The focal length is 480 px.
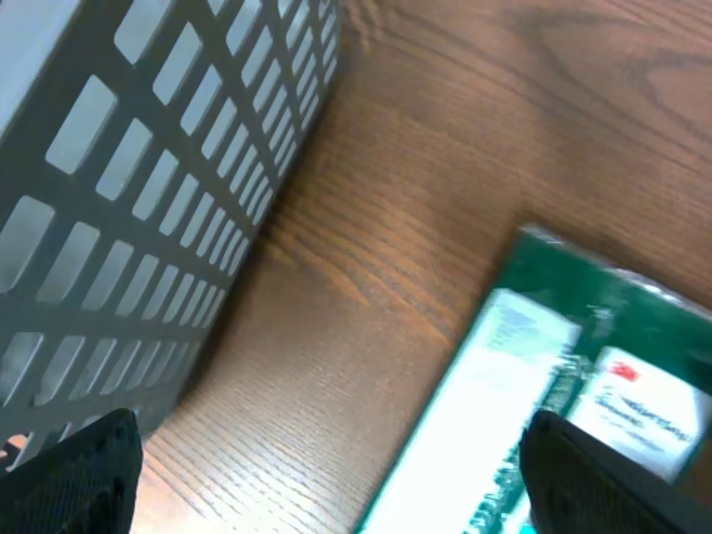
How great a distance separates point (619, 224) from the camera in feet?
1.135

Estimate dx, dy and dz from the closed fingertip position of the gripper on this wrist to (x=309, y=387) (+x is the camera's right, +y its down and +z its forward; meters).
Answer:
(-0.026, 0.051, 0.242)

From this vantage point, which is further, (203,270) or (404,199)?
(404,199)

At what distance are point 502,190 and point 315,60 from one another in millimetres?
162

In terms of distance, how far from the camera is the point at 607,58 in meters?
0.374

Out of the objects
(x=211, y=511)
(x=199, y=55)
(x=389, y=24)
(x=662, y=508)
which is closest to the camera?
(x=662, y=508)

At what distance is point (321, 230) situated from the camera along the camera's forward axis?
36.0 centimetres

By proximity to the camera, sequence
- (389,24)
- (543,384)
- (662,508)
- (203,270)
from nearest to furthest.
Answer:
(662,508) < (203,270) < (543,384) < (389,24)

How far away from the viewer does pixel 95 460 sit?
7.9 centimetres

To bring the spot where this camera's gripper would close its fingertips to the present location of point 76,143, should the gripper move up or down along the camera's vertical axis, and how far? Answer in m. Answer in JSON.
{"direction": "up", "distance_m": 0.068}

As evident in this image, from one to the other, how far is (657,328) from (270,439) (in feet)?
0.837

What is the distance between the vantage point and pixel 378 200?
362 millimetres

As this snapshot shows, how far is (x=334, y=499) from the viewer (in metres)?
0.320

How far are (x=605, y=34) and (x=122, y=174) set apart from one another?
379 mm

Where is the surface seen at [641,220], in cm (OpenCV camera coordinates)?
(19.8, -3.3, 34.6)

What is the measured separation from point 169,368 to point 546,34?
370 mm

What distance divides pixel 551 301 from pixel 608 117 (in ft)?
0.516

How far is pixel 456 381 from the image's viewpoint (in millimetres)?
321

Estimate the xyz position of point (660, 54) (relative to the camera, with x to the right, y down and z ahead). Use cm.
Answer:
(22.7, -15.9, 37.1)

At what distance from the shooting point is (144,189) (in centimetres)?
17.2

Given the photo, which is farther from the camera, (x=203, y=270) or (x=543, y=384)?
(x=543, y=384)

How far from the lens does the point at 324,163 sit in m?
0.372

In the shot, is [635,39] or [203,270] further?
[635,39]

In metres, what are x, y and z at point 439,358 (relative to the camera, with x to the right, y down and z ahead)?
(0.057, 0.063, 0.335)

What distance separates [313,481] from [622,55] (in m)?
0.384

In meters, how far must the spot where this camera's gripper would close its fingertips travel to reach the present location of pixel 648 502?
0.055

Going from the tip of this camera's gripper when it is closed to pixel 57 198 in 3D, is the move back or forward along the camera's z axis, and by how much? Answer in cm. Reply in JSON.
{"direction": "forward", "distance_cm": 3.5}
